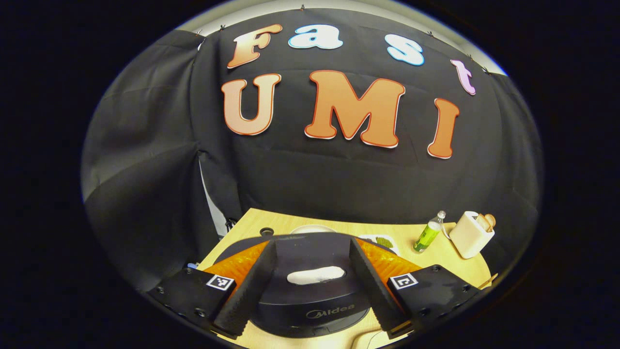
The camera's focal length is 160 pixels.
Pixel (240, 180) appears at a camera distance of 0.798 m.
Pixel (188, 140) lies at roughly 0.625 m from the camera.
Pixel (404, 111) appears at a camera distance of 0.466 m.
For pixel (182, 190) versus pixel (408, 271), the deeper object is pixel (182, 190).
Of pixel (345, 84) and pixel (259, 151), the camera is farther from pixel (259, 151).
